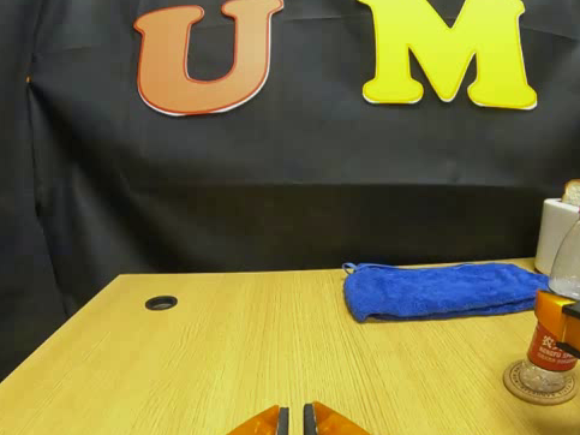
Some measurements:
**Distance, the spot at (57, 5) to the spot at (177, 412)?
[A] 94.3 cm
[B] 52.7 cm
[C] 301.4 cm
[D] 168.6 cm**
A

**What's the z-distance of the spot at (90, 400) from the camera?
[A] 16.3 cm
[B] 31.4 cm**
B

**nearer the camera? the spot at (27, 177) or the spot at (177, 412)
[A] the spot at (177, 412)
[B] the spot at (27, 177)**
A

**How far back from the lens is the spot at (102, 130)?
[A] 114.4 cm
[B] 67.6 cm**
B

